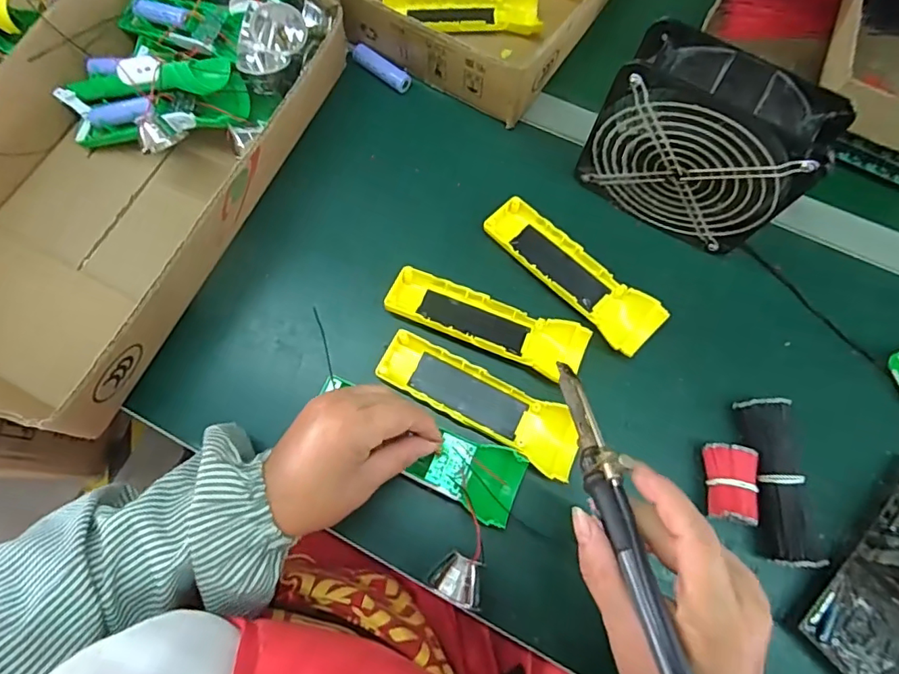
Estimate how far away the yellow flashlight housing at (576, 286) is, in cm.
43.5
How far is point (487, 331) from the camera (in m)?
0.409
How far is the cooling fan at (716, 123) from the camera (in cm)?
39.9
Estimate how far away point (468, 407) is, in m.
0.391
